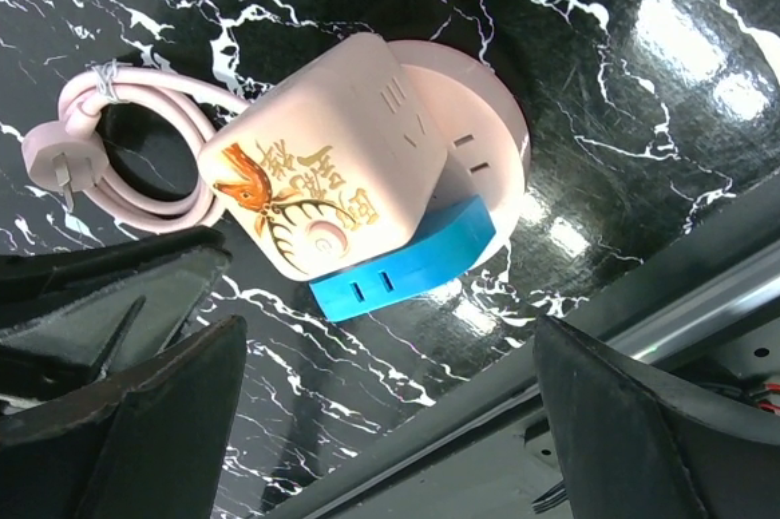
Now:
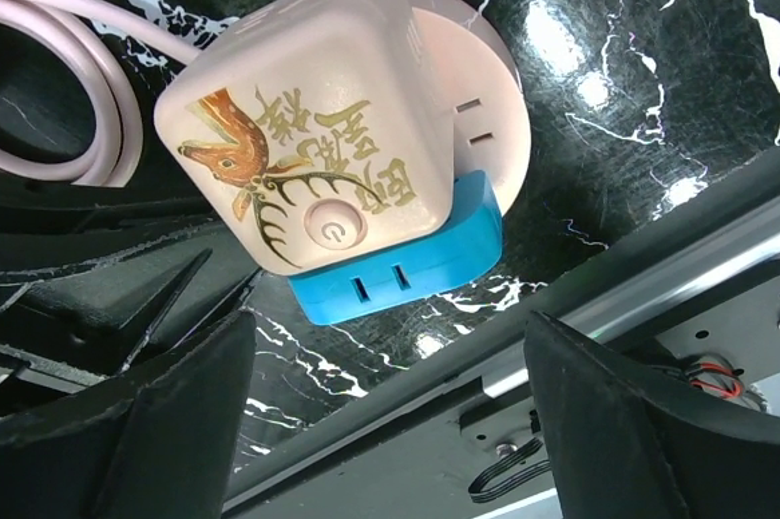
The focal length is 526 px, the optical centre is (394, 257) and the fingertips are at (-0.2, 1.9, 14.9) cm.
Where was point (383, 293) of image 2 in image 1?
[374, 295]
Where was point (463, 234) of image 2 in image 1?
[433, 246]
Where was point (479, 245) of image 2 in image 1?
[449, 254]
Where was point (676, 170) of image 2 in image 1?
[698, 183]
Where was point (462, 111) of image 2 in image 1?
[459, 145]
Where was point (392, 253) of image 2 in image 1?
[377, 262]
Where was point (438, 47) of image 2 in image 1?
[430, 94]
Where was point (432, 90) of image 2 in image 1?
[416, 131]
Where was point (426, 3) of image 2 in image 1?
[420, 58]
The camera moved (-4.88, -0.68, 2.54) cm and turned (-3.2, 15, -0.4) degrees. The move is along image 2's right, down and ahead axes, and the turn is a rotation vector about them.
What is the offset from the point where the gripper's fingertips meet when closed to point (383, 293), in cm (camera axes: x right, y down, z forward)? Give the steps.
Match in image 1: (374, 295)
Lens distortion: small
Without the rotation = (374, 295) rotated by (3.2, -15, 0.4) degrees = (231, 266)
Shift in x = 231 − 383 = -152 px
Pixels from centre = 231 − 394 = -163 px
Depth = (focal length × move right − pixels from centre × move ahead) ÷ shift = (526 × (-4.88) − (-163) × 2.54) ÷ (-152) = (-2566.88 − (-414.02)) ÷ (-152) = -2152.86 ÷ (-152) = 14.2 cm
Right of the camera = (x − centre x) × depth ÷ focal length = (383 − 394) × 14.2 ÷ 526 = -0.3 cm
Down from the camera = (y − centre y) × depth ÷ focal length = (293 − 257) × 14.2 ÷ 526 = 1.0 cm
From the fingertips = (right, down, depth) − fingertips = (-0.3, 1.0, 14.2) − (-0.2, 1.9, 14.9) = (-0.1, -0.9, -0.7) cm
Would closing now pinch that exact spot? maybe
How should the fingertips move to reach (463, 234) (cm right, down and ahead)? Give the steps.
Match in image 1: (433, 246)
Lens distortion: small
Without the rotation = (433, 246) rotated by (3.2, -15, 0.4) degrees = (294, 216)
Shift in x = 294 − 463 = -169 px
Pixels from centre = 294 − 394 = -100 px
Depth = (focal length × move right − pixels from centre × move ahead) ÷ shift = (526 × (-4.88) − (-100) × 2.54) ÷ (-169) = (-2566.88 − (-254)) ÷ (-169) = -2312.88 ÷ (-169) = 13.7 cm
Right of the camera = (x − centre x) × depth ÷ focal length = (463 − 394) × 13.7 ÷ 526 = 1.8 cm
Down from the camera = (y − centre y) × depth ÷ focal length = (234 − 257) × 13.7 ÷ 526 = -0.6 cm
From the fingertips = (right, down, depth) − fingertips = (1.8, -0.6, 13.7) − (-0.2, 1.9, 14.9) = (2.0, -2.5, -1.2) cm
Would closing now pinch that exact spot? no
